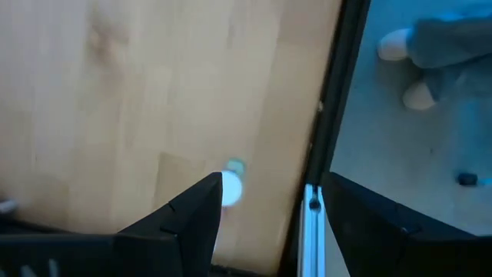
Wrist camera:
Tell me the sideways offset of the green-topped bottle at (231, 185) relative to the end effector. (in cm) Count right as positive.
-2.4
Can you tell how far the green-topped bottle at (231, 185) is from the camera? (in cm)
19.9
in gripper frame, up/down to the green-topped bottle at (231, 185)? (in cm) Count down as positive.
4.6
